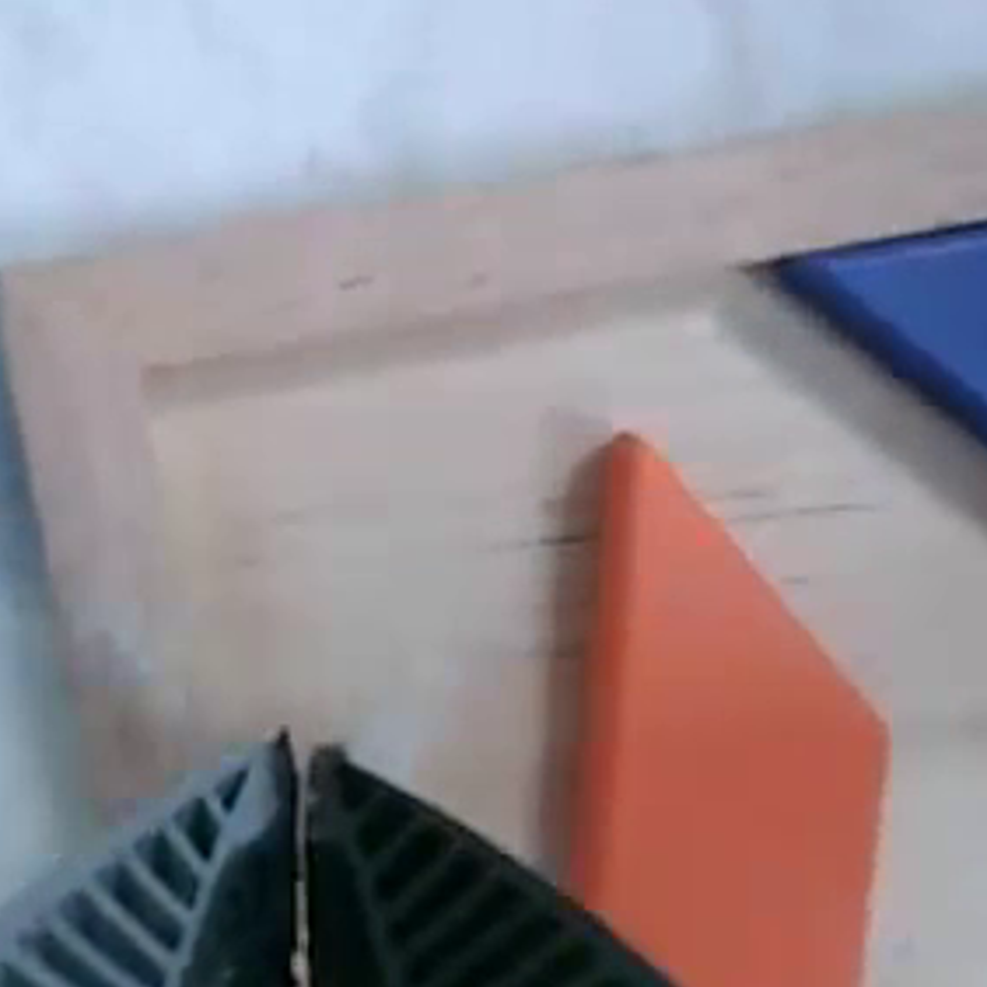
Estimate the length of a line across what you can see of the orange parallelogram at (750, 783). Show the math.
Real span ≈ 2.7 cm
Endpoints: (580, 768), (880, 796)
Span in pixels = √((880 - 580)² + (796 - 768)²) = 301 px
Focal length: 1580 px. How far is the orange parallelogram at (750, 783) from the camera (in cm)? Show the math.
Depth = focal length · real span / span in pixels = 1580 · 2.7 / 301 = 14.2 cm
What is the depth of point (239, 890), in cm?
10.7
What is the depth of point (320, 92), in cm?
13.2
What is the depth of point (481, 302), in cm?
13.0
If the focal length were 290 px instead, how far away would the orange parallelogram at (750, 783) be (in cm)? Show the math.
Depth = focal length · real span / span in pixels = 290 · 2.7 / 301 = 2.6 cm
